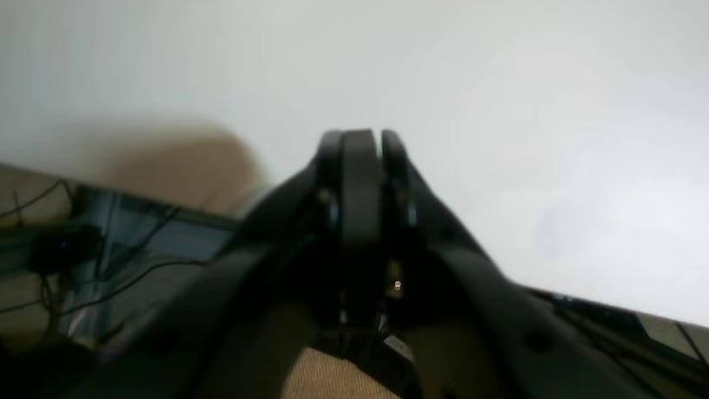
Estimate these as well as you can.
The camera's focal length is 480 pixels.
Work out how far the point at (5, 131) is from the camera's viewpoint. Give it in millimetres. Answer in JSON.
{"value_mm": 162}
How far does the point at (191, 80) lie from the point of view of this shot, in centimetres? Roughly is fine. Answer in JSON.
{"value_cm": 16}
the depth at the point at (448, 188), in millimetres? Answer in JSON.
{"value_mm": 159}
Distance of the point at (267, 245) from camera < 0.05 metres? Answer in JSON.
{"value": false}
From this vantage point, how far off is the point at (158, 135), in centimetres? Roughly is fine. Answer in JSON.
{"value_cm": 16}
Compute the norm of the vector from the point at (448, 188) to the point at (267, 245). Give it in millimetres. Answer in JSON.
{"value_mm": 89}
